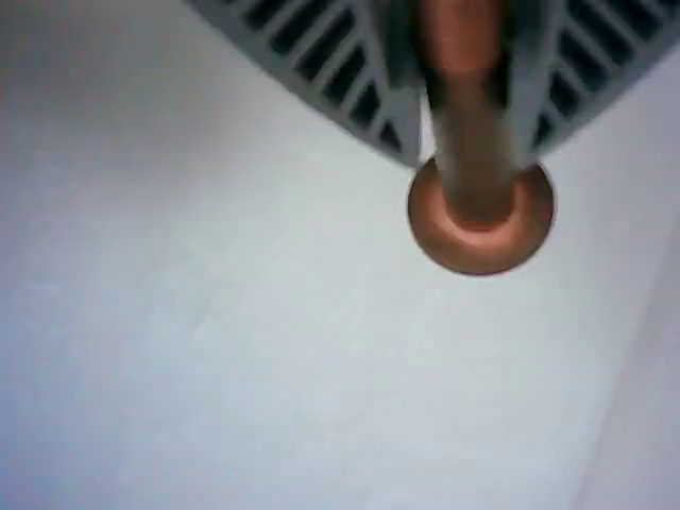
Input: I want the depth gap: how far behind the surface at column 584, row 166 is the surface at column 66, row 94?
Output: Roughly 7 cm.
